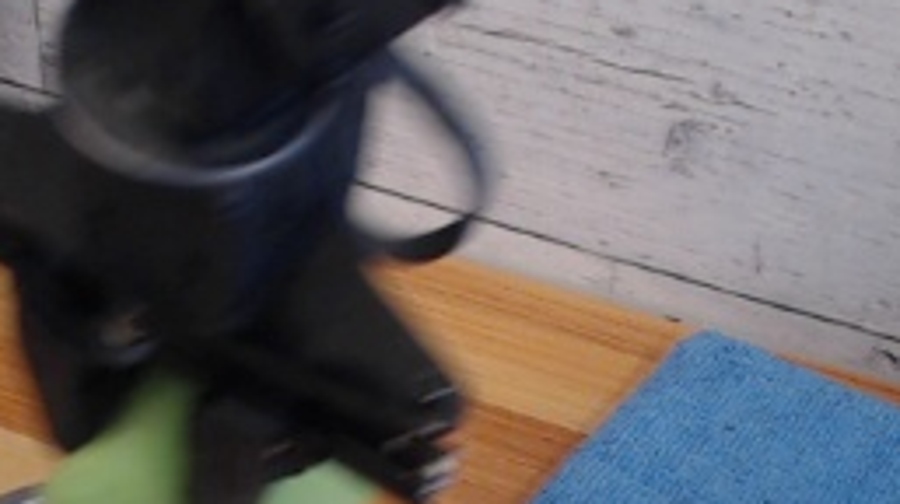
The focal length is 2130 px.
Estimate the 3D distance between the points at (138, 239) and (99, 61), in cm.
3.4
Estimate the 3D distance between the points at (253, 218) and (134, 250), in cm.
2.1
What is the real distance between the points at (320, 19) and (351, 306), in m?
0.07
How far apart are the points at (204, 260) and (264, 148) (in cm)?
2.9
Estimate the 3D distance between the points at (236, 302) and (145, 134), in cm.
4.6
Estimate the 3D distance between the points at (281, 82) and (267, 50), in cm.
2.0
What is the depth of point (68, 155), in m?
0.36
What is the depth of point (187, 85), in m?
0.29
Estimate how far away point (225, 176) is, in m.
0.31
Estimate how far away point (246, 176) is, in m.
0.32
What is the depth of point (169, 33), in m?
0.29
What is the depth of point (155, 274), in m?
0.34
